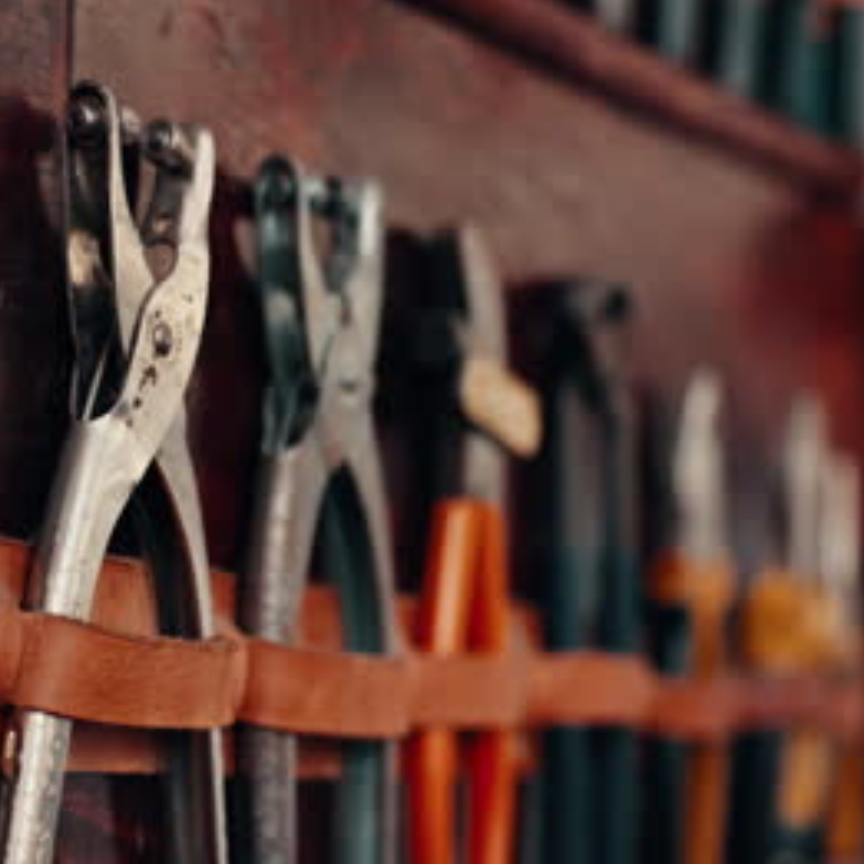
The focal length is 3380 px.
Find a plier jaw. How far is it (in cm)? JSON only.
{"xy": [134, 263], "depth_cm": 77.4}
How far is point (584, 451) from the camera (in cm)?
100.3
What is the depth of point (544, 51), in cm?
100.1
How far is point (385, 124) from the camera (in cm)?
93.2
